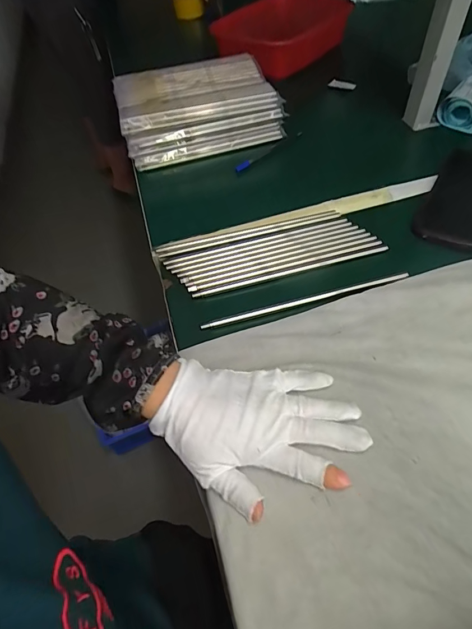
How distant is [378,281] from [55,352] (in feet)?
1.05

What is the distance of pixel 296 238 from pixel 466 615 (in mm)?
357

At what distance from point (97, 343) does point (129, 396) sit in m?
0.05

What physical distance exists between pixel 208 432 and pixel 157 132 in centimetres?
45.6

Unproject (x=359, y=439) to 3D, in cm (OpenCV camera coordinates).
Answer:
(9.9, 9.9, 30.6)

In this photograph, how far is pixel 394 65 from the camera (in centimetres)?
111.8

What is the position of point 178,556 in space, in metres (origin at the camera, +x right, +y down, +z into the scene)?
(-0.059, 0.247, 0.400)

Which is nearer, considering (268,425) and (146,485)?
(268,425)

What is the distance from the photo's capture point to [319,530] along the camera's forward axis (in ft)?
0.92

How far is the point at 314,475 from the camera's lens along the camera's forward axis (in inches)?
11.49

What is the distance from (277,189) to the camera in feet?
2.23

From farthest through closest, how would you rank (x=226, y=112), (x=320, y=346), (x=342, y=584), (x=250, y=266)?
(x=226, y=112), (x=250, y=266), (x=320, y=346), (x=342, y=584)

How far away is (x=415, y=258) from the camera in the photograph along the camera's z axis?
0.42m

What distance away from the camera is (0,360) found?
0.953ft

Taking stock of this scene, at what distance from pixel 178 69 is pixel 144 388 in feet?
1.99

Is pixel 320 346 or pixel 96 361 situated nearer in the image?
pixel 96 361

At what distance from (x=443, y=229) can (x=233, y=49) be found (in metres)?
0.56

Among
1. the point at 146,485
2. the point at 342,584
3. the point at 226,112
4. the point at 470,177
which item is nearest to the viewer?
the point at 342,584

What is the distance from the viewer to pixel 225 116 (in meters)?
0.57

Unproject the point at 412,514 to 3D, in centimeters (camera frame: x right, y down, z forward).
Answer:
(12.9, 14.6, 28.3)

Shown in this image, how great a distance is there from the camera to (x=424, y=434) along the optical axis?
12.43 inches

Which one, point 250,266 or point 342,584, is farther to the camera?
point 250,266

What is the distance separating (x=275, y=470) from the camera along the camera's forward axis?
0.973ft
